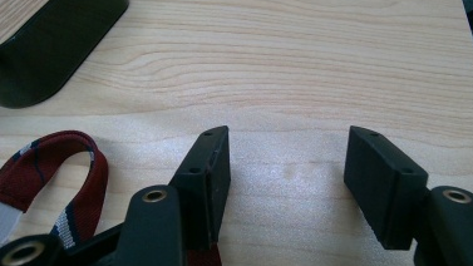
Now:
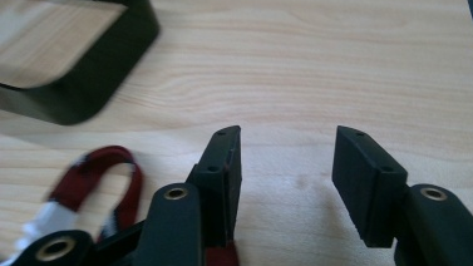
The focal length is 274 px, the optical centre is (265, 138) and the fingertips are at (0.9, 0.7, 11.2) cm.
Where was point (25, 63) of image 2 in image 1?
out of view
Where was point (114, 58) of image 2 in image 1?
[72, 30]
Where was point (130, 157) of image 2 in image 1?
[93, 145]
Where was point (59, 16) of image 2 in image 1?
out of view
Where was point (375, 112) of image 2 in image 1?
[367, 95]
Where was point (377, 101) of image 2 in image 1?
[368, 83]
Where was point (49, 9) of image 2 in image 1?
out of view
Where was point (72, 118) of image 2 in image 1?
[20, 100]
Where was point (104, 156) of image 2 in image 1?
[61, 143]
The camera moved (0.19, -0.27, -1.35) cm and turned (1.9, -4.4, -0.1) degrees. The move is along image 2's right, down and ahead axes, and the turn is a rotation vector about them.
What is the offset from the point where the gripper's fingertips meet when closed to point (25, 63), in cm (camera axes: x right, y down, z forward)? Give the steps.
Match in image 1: out of view, so can't triangulate
Depth: about 16.5 cm
Right of the camera: about -14.6 cm
Down from the camera: about -4.6 cm
Offset = (right, down, depth) - fingertips = (-14.6, -4.6, 16.5) - (0.9, 0.7, 11.2) = (-15.5, -5.3, 5.3) cm
Would the fingertips close on that exact spot? no
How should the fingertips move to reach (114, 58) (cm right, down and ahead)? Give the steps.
Match in image 1: (72, 30)
Lens distortion: small
With the camera's turn undone = (72, 30) rotated by (-1.9, 4.4, 0.1) degrees = (104, 45)
Disparity in y = 45 - 58 = -13 px
Pixels from centre = 45 - 138 = -93 px
Depth = (focal length * move down - pixels from centre * move ahead) / disparity = (274 * (-0.27) - (-93) * (-1.35)) / (-13) = (-73.98 - 125.55) / (-13) = -199.53 / (-13) = 15.3 cm
Right of the camera: about -8.5 cm
Down from the camera: about -4.6 cm
Offset = (right, down, depth) - fingertips = (-8.5, -4.6, 15.3) - (0.9, 0.7, 11.2) = (-9.4, -5.3, 4.1) cm
Would the fingertips close on that exact spot? no
